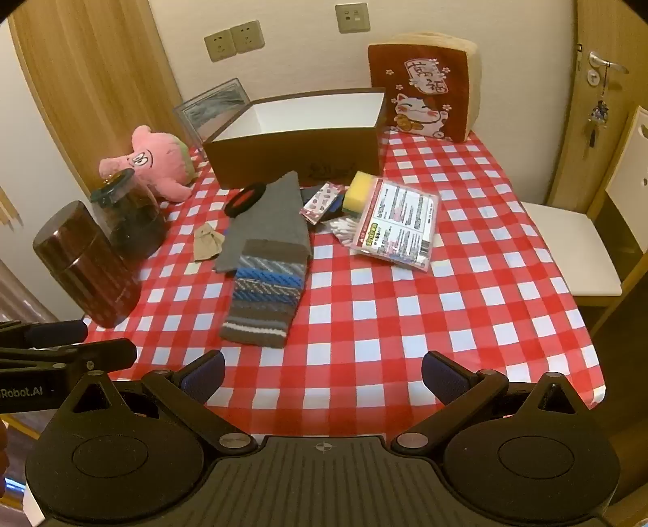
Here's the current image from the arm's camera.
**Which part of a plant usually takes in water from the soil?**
The roots

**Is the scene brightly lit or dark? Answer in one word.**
Bright

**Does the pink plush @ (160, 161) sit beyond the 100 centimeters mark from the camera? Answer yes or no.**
No

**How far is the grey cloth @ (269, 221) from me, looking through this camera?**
About 46.3 centimeters

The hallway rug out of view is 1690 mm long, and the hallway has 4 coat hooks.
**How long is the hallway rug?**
The hallway rug is 1690 mm long.

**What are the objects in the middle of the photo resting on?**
They are resting on a table covered with a red and white checked cloth.

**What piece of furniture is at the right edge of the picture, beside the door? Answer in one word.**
Chair

